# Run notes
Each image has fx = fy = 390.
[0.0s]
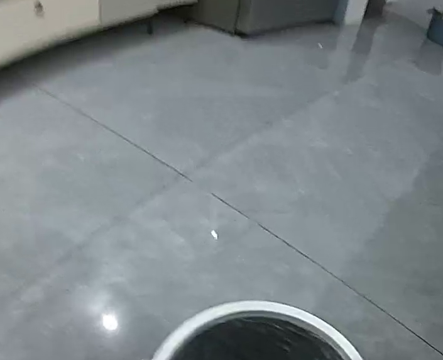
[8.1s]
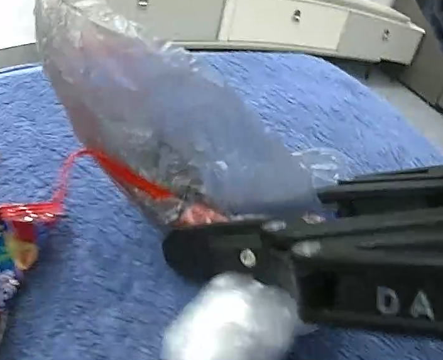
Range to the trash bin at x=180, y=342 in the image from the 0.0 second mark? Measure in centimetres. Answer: 37.8
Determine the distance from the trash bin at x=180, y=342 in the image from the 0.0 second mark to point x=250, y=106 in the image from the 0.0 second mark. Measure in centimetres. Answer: 102.9
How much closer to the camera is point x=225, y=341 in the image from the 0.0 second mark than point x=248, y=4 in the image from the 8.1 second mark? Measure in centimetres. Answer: 93.9
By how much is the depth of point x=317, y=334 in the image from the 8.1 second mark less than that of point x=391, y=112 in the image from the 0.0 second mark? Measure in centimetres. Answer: 129.6
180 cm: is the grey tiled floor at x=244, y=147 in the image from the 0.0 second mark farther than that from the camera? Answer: nope
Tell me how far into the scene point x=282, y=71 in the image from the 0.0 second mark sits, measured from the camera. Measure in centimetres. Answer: 156.6
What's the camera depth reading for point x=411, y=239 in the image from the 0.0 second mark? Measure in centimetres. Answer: 89.6
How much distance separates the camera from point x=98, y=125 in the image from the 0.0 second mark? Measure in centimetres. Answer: 114.0
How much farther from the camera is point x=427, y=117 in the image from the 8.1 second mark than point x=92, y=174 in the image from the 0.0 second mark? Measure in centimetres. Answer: 76.1
